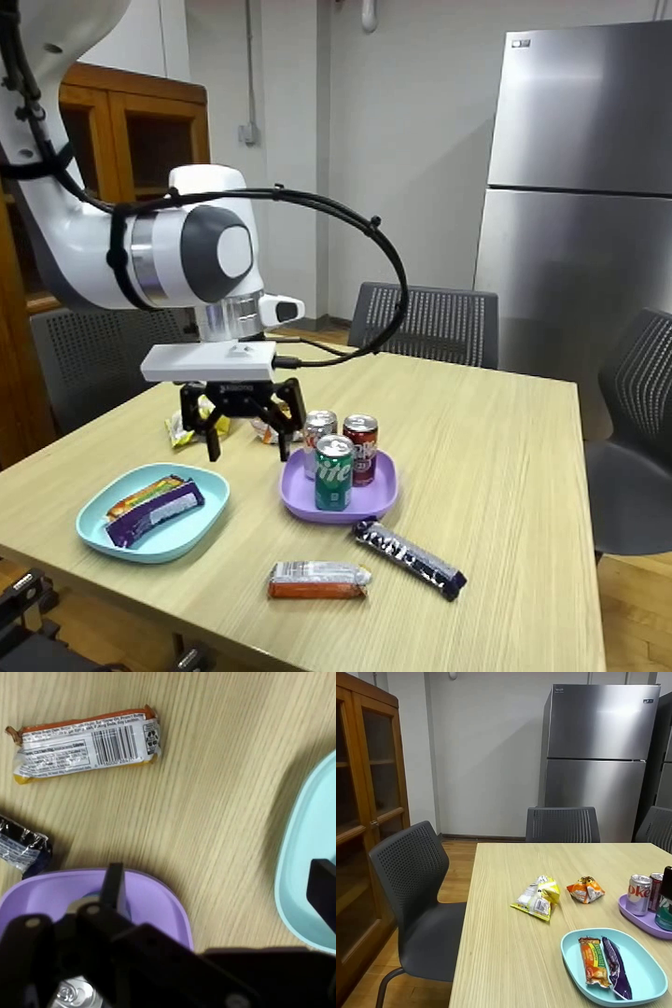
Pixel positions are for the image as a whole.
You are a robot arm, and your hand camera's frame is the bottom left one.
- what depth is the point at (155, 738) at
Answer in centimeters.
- In this image, the depth of the point at (155, 738) is roughly 26.2 centimeters.
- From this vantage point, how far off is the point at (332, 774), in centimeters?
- From the viewpoint of this photo, the point at (332, 774) is 27.8 centimeters away.
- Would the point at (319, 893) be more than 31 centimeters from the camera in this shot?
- No.
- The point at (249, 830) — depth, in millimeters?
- The point at (249, 830) is at a depth of 299 millimeters.
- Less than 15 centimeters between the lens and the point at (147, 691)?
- No.
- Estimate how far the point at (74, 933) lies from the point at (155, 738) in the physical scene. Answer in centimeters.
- Going straight from the point at (155, 738) to the point at (74, 933) covers 19.0 centimeters.
